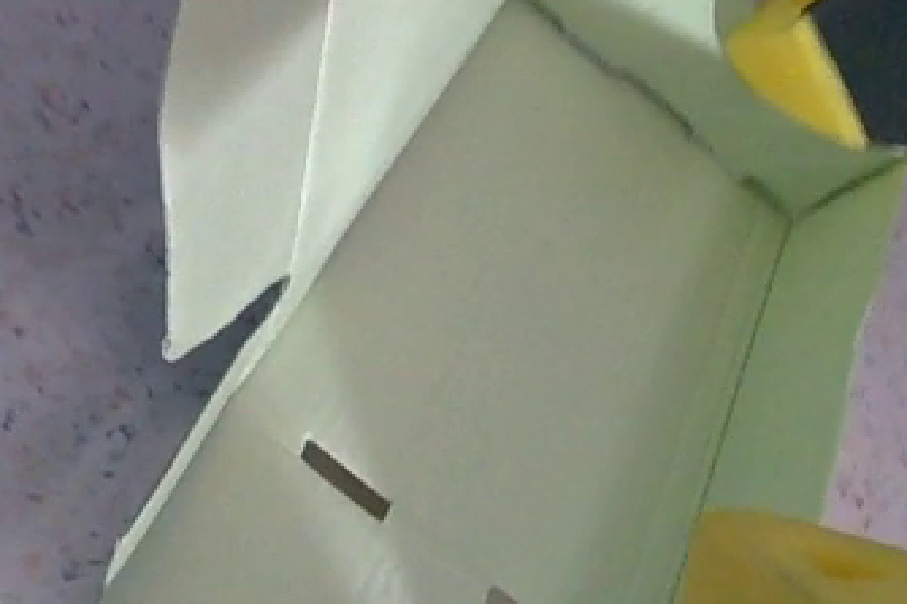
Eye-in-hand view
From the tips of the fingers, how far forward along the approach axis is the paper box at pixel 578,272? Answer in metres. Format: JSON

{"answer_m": 0.153}

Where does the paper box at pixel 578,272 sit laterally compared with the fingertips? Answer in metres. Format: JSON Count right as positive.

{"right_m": 0.065}

